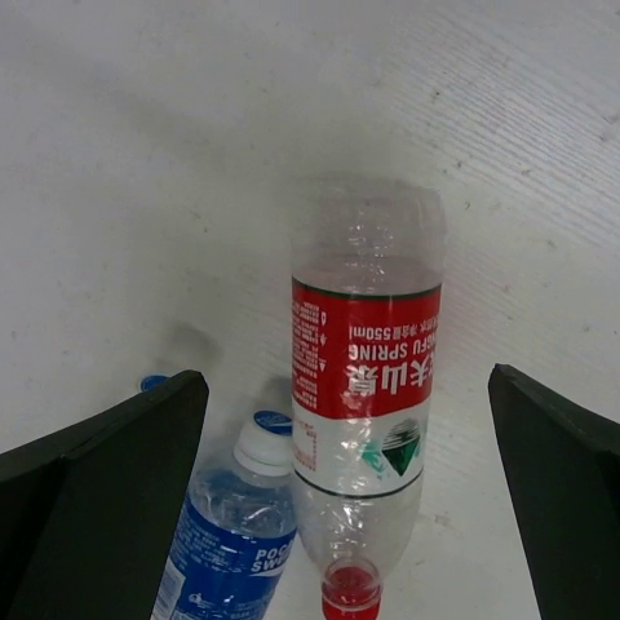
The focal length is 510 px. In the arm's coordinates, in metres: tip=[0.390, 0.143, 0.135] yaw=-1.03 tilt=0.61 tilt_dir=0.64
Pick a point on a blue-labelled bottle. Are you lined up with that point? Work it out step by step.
Blue-labelled bottle: at (237, 523)
Going straight down, the gripper lands at: (358, 333)
Gap right in the picture ≈ -0.063 m
Gap up in the picture ≈ -0.103 m
Picture right, in the arm's axes = (cos(yaw), sin(yaw)) = (cos(-1.03), sin(-1.03)) = (0.515, -0.857)
Picture up, in the arm's axes = (-sin(yaw), cos(yaw)) = (0.857, 0.515)
Move = gap right × picture right + gap up × picture up = -0.063 × (0.515, -0.857) + (-0.103) × (0.857, 0.515) = (-0.121, 0.001) m
Goal = tip + move = (0.390, 0.143) + (-0.121, 0.001) = (0.269, 0.144) m
Distance to move = √((-0.121)² + 0.001²) = 0.121 m
Lined up (within 0.02 m)? 0.121 ≥ 0.02, so no
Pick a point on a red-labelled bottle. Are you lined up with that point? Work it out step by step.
Red-labelled bottle: at (371, 238)
Going straight down, the gripper lands at: (358, 333)
Gap right in the picture ≈ 0.001 m
Gap up in the picture ≈ 0.027 m
Picture right, in the arm's axes = (cos(yaw), sin(yaw)) = (cos(-1.03), sin(-1.03)) = (0.515, -0.857)
Picture up, in the arm's axes = (-sin(yaw), cos(yaw)) = (0.857, 0.515)
Move = gap right × picture right + gap up × picture up = 0.001 × (0.515, -0.857) + 0.027 × (0.857, 0.515) = (0.024, 0.013) m
Goal = tip + move = (0.390, 0.143) + (0.024, 0.013) = (0.414, 0.156) m
Distance to move = √(0.024² + 0.013²) = 0.027 m
Lined up (within 0.02 m)? 0.027 ≥ 0.02, so no
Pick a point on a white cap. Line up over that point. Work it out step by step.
White cap: at (262, 451)
Going straight down, the gripper lands at: (358, 333)
Gap right in the picture ≈ -0.051 m
Gap up in the picture ≈ -0.072 m
Picture right, in the arm's axes = (cos(yaw), sin(yaw)) = (cos(-1.03), sin(-1.03)) = (0.515, -0.857)
Picture up, in the arm's axes = (-sin(yaw), cos(yaw)) = (0.857, 0.515)
Move = gap right × picture right + gap up × picture up = -0.051 × (0.515, -0.857) + (-0.072) × (0.857, 0.515) = (-0.088, 0.007) m
Goal = tip + move = (0.390, 0.143) + (-0.088, 0.007) = (0.302, 0.150) m
Distance to move = √((-0.088)² + 0.007²) = 0.088 m
Lined up already (within 0.02 m)? 0.088 ≥ 0.02, so no
